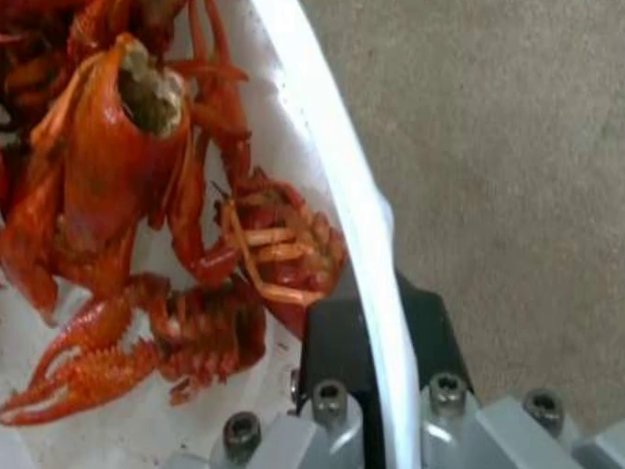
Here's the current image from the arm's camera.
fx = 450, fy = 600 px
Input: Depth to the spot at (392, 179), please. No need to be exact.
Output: 0.71 m
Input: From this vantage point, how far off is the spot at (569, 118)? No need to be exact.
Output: 0.62 m
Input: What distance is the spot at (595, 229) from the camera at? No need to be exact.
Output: 0.64 m
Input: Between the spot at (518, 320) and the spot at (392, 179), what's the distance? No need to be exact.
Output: 0.26 m
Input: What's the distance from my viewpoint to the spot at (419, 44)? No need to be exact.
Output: 0.66 m
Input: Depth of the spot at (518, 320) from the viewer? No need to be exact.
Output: 0.70 m
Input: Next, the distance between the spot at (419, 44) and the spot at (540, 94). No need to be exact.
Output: 0.18 m
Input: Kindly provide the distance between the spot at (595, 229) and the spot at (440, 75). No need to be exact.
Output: 0.28 m
